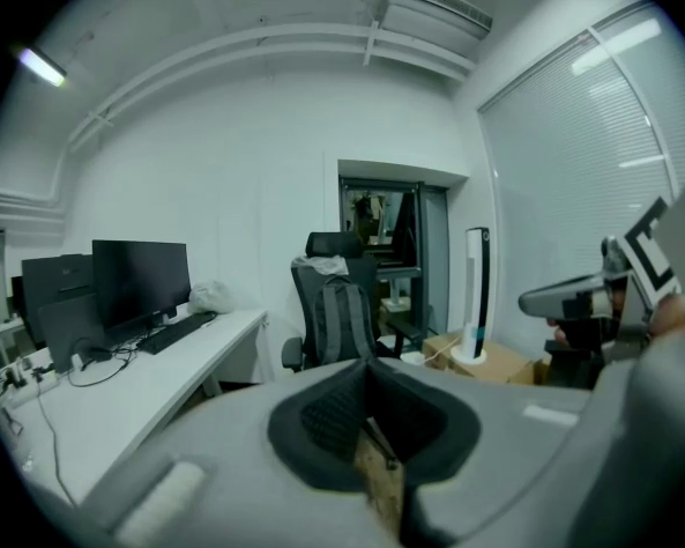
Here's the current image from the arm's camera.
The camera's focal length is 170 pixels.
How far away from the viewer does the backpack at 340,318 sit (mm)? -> 839 mm
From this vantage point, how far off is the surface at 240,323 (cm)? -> 103.3 cm
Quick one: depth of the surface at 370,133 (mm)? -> 1240 mm
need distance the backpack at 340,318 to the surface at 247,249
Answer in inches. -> 37.9 in
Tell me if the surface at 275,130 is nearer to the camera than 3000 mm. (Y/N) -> Y
